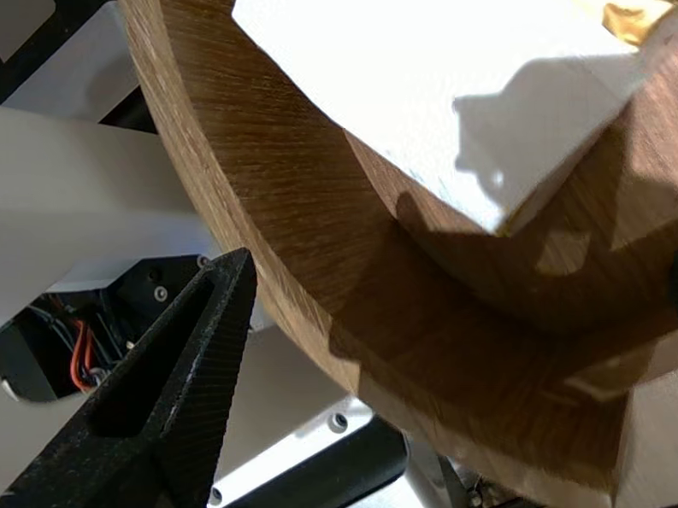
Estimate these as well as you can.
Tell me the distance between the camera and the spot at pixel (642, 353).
The camera is 0.181 m from the spot at pixel (642, 353).
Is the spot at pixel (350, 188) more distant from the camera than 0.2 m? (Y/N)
Y.
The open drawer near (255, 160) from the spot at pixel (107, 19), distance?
Roughly 0.199 m.
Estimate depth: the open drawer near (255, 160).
I'd estimate 0.235 m.
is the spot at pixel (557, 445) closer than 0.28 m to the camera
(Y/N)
Y.
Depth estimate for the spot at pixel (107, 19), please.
It's roughly 0.364 m from the lens.
